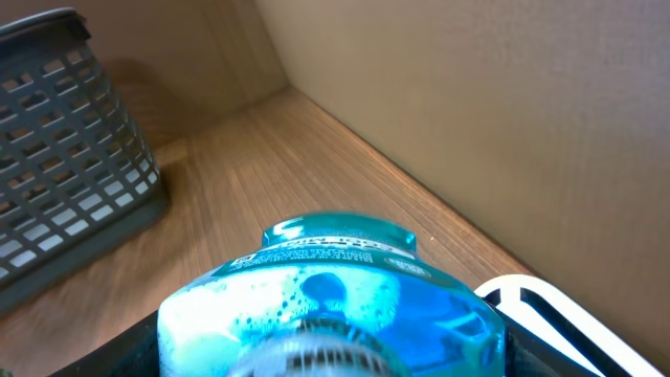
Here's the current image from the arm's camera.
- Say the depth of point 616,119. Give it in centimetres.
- About 14.6 centimetres
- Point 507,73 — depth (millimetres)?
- About 189 millimetres
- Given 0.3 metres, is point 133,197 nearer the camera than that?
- No
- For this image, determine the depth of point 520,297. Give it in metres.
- About 0.155 metres
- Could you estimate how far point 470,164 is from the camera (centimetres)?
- About 27.1 centimetres
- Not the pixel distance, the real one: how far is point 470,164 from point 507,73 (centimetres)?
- About 9.4 centimetres
